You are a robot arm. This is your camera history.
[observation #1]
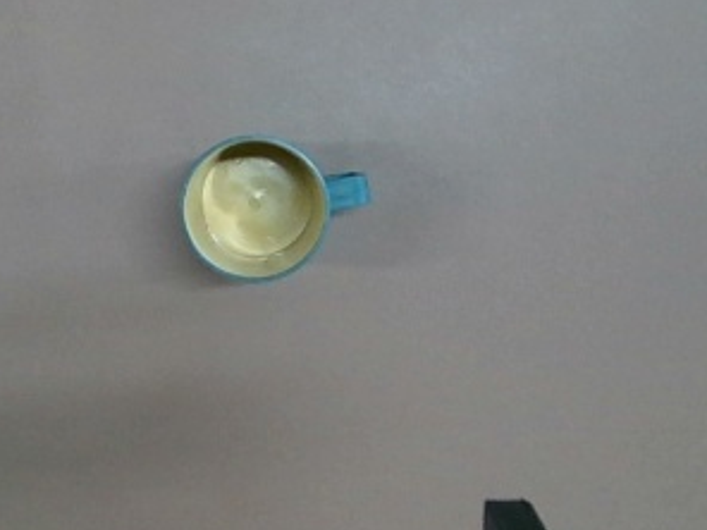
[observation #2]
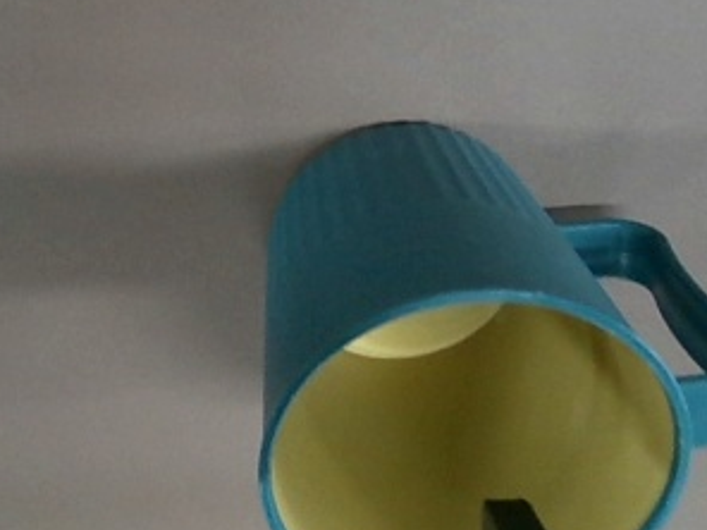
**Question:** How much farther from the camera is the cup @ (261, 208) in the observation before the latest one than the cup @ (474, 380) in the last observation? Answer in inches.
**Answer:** 12.7 inches

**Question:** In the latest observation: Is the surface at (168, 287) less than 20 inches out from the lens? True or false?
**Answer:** true

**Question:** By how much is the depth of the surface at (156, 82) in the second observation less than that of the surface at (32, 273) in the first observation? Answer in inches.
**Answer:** 14.3 inches

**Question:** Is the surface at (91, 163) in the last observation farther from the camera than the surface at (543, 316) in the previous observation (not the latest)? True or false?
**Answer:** false

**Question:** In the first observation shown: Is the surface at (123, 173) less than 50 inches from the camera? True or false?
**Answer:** true

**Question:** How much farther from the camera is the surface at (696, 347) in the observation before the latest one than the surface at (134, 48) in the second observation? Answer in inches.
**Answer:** 16.1 inches

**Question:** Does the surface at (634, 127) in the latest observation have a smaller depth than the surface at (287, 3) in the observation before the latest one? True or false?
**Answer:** true

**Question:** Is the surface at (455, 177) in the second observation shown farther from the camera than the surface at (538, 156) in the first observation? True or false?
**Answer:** false

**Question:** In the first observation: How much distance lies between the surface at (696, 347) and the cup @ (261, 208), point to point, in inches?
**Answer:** approximately 11.9 inches

